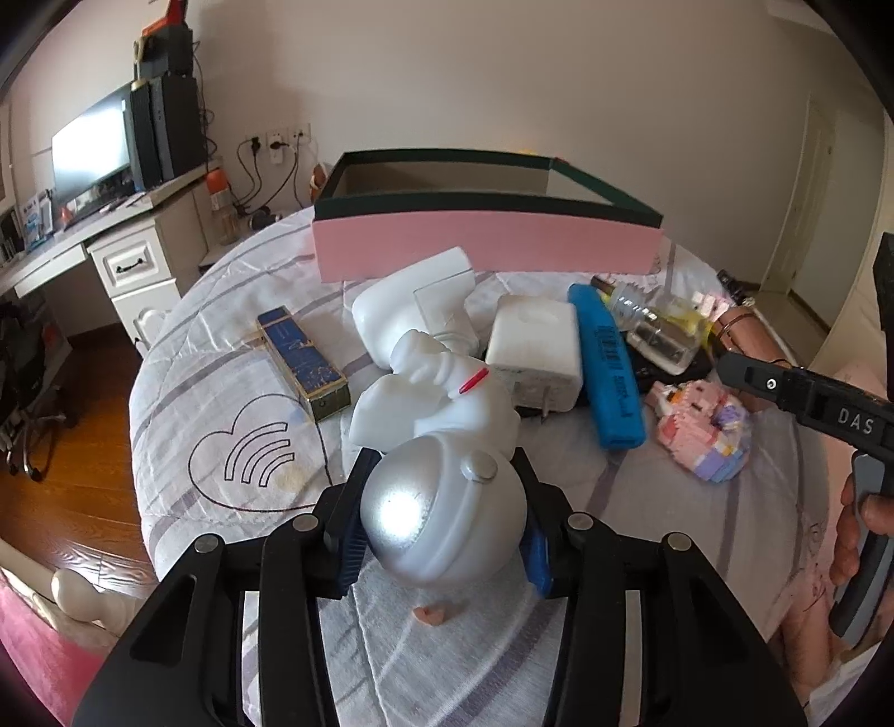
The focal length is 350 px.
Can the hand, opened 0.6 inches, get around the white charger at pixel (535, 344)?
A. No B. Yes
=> A
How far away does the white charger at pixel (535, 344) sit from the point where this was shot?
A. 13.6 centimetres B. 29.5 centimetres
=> A
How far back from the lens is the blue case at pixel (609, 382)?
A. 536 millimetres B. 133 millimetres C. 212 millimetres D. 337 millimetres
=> B
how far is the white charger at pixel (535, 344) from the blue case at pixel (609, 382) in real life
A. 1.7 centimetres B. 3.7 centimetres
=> B
